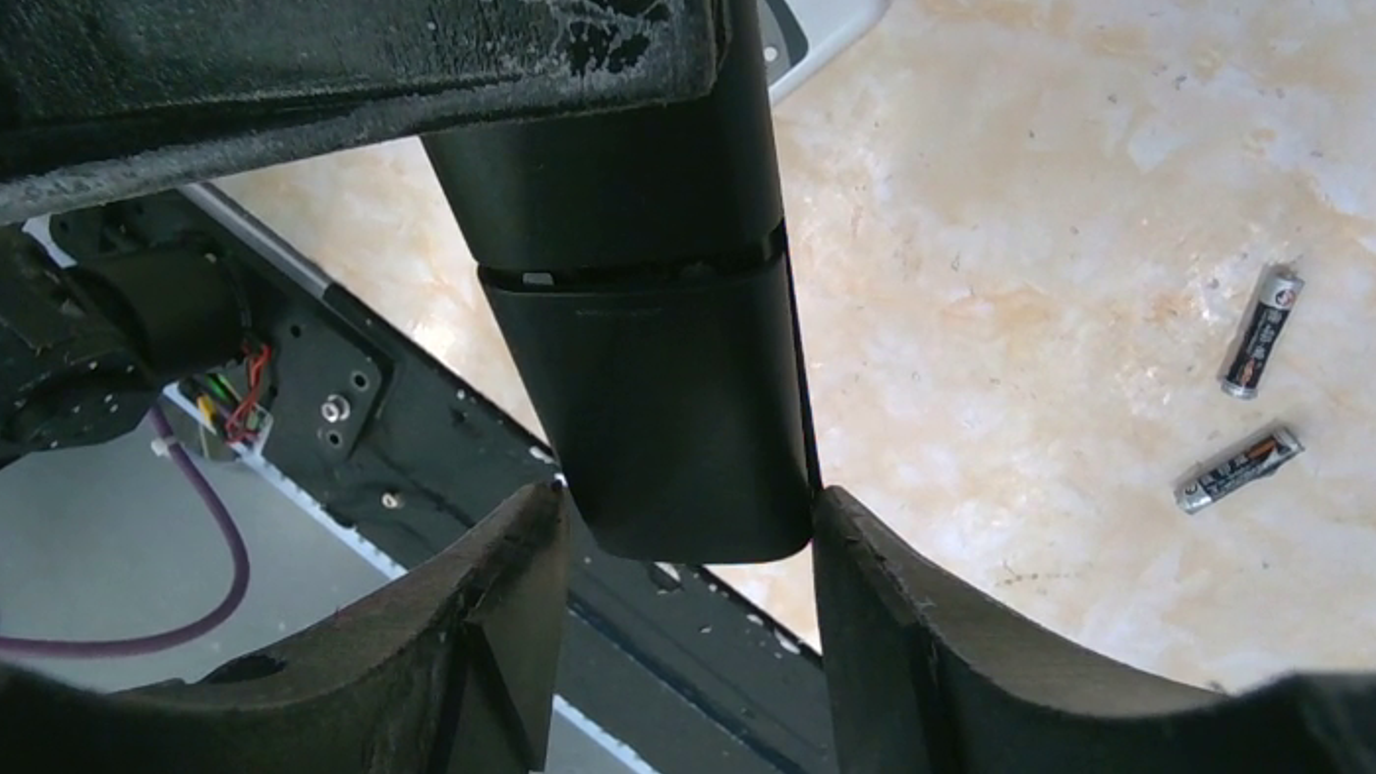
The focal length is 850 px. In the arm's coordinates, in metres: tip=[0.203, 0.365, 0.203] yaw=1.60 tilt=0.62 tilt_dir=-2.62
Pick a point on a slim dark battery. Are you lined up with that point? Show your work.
Slim dark battery: at (1278, 293)
Where the gripper would land if lowered straight down: (685, 496)
Error right in the image ≈ 0.136 m
Error up in the image ≈ 0.008 m
Image right, in the arm's axes = (cos(yaw), sin(yaw)) = (cos(1.60), sin(1.60)) = (-0.029, 1.000)
Image up, in the arm's axes = (-sin(yaw), cos(yaw)) = (-1.000, -0.029)
Move = error right × image right + error up × image up = 0.136 × (-0.029, 1.000) + 0.008 × (-1.000, -0.029) = (-0.012, 0.136) m
New position = tip + move = (0.203, 0.365) + (-0.012, 0.136) = (0.191, 0.501) m
Distance to move = √((-0.012)² + 0.136²) = 0.137 m
Lined up (within 0.02 m)? 0.137 ≥ 0.02, so no
